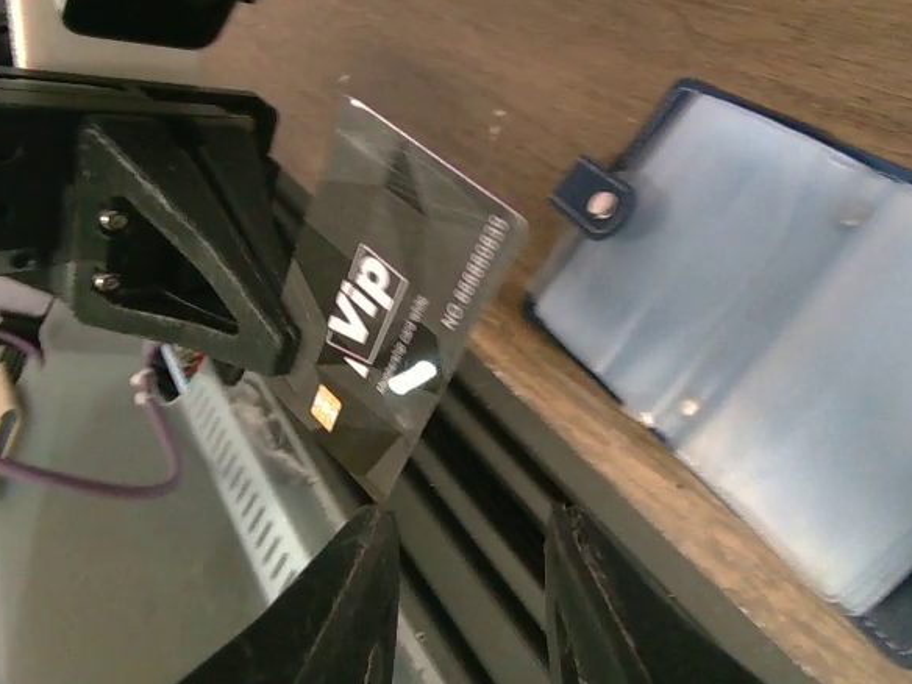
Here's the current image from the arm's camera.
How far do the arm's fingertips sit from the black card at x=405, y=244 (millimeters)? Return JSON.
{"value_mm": 65}
